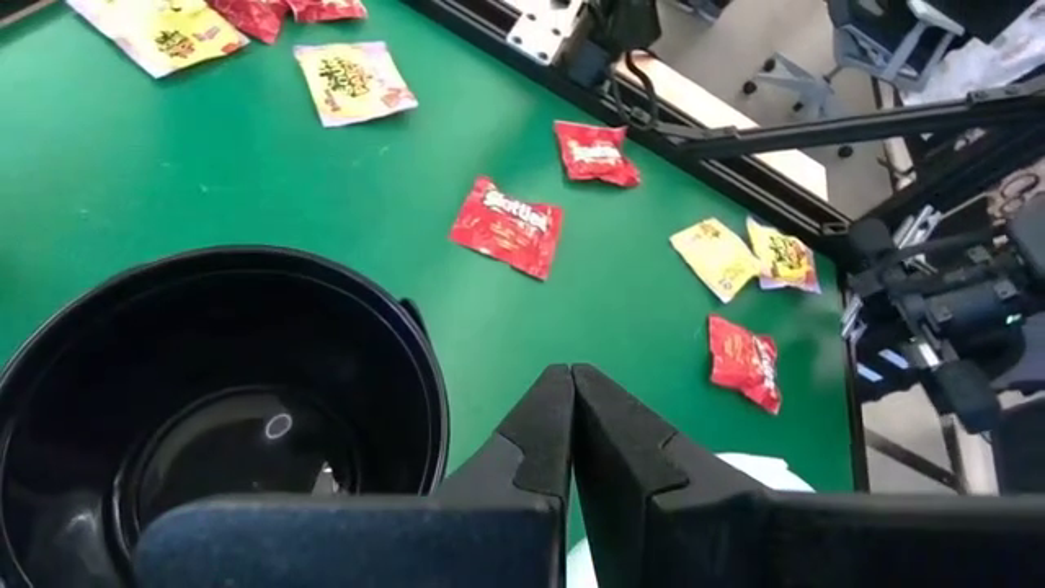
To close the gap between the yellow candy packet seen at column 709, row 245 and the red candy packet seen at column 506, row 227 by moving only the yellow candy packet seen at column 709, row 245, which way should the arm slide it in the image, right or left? Left
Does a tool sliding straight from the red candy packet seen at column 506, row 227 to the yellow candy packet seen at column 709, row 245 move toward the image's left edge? No
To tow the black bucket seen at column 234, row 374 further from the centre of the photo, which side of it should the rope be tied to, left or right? Left
